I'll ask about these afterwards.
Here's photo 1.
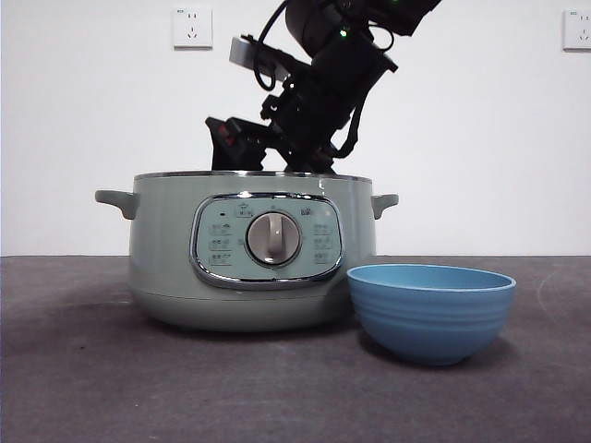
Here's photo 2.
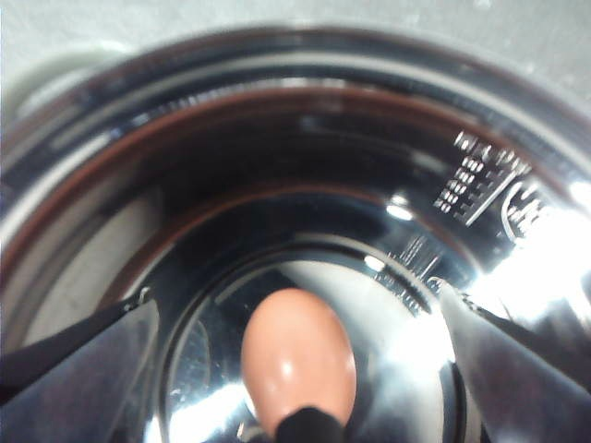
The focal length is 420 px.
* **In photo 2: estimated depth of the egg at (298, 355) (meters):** 0.142
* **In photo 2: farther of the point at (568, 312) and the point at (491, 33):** point at (491, 33)
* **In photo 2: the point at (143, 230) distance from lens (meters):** 0.165
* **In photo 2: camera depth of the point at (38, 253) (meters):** 0.132
